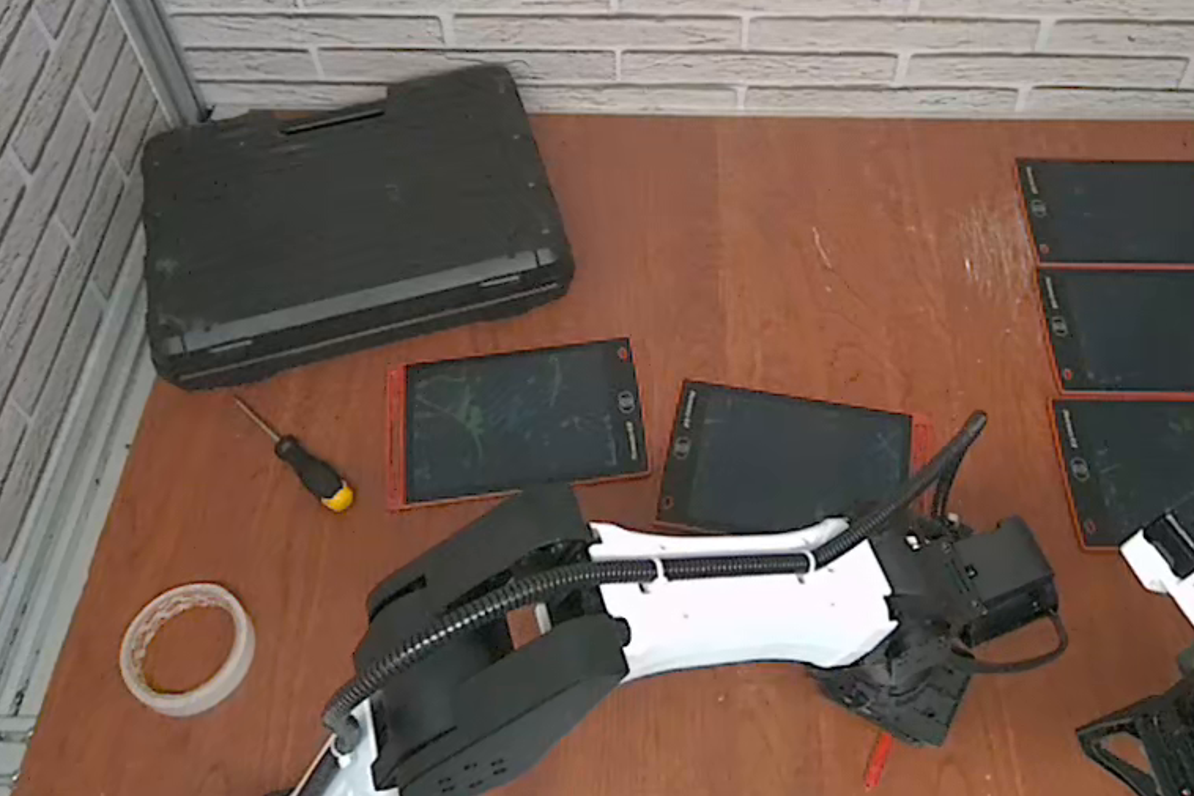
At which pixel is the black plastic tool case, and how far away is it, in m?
(426, 204), 1.080 m
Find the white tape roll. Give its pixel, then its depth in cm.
(166, 601), 87.9 cm
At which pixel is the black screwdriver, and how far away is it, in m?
(336, 495), 0.933 m
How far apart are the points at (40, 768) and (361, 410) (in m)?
0.346
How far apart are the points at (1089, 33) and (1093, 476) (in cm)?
48.1
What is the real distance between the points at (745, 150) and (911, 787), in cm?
63.0
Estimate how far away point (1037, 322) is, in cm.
106.5
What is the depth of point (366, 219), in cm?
106.0
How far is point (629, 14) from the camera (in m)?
1.174
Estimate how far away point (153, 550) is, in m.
0.923
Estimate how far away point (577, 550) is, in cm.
51.0
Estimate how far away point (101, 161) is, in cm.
109.7
